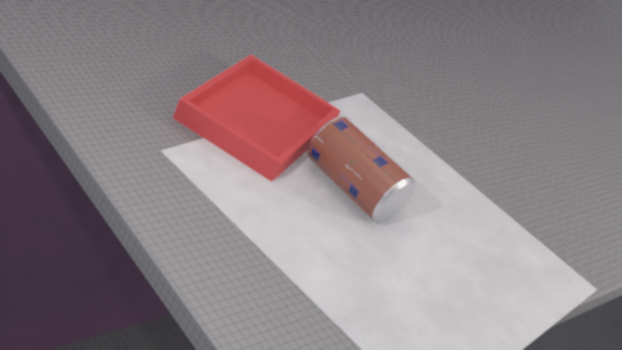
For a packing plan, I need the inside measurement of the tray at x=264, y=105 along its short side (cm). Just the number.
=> 12
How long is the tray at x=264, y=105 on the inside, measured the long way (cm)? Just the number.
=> 16
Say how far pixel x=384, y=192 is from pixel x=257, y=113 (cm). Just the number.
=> 21
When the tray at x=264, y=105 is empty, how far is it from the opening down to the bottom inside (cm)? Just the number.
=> 2
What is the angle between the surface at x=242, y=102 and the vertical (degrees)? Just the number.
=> 90
